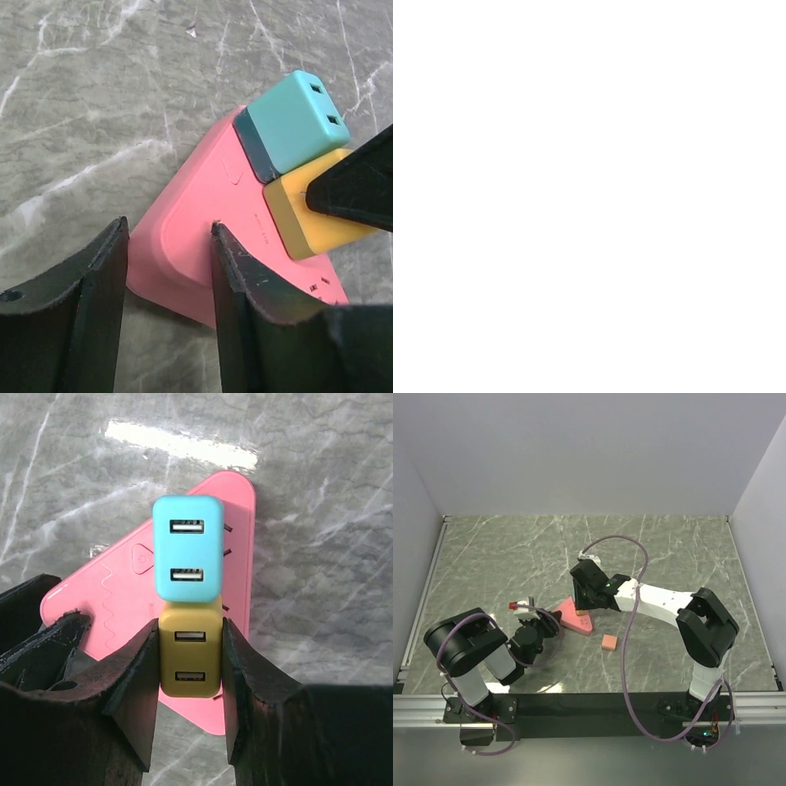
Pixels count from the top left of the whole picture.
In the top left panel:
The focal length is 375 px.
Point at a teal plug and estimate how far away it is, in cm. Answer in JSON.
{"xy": [293, 121], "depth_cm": 17.8}
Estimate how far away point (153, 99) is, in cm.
23.1
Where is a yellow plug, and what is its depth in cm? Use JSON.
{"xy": [303, 217], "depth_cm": 17.7}
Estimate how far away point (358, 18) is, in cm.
46.8
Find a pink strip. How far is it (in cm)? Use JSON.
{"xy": [207, 192], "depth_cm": 16.4}
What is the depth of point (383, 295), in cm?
26.6
